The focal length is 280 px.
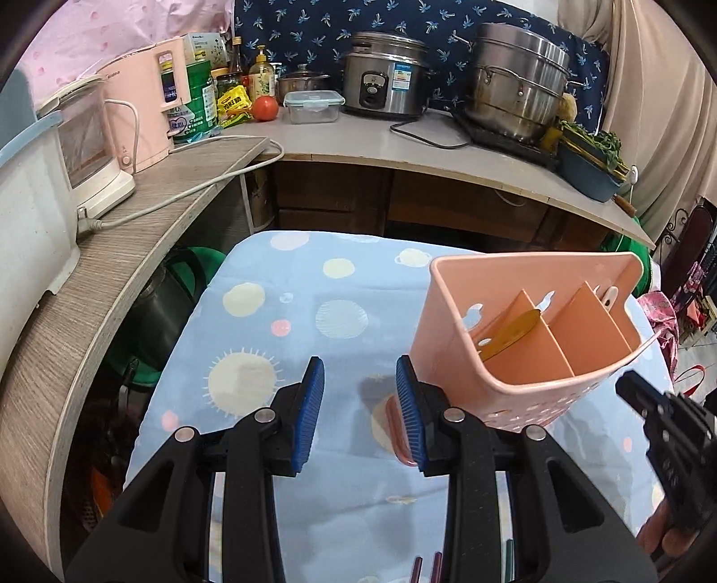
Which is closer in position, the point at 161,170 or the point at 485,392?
the point at 485,392

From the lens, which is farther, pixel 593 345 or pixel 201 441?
pixel 593 345

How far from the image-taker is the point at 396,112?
62.8cm

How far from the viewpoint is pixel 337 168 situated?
57.0 centimetres

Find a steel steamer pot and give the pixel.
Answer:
(520, 76)

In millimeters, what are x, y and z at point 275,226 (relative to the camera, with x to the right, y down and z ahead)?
(-230, -175, 718)

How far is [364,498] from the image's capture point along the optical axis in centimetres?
15.2

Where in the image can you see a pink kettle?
(148, 103)

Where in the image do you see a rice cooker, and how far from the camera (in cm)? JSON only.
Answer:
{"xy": [386, 74], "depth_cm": 53.9}

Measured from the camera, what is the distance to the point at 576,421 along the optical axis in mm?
181

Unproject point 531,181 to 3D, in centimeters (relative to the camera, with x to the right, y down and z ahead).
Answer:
(37.6, -23.9, 48.4)

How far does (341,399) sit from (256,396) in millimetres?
69

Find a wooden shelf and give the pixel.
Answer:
(90,269)

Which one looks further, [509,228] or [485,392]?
[509,228]

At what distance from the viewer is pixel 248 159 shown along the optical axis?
1.236 ft

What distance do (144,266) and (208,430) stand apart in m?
0.16

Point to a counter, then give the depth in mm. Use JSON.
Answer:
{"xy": [359, 139], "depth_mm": 509}

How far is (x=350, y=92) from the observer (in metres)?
0.60

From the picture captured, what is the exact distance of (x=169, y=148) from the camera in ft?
1.29

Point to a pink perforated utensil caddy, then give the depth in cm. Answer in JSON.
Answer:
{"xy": [533, 341], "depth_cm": 13.1}

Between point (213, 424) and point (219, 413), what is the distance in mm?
11

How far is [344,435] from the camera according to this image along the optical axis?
0.606 ft

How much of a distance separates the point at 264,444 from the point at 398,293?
231mm
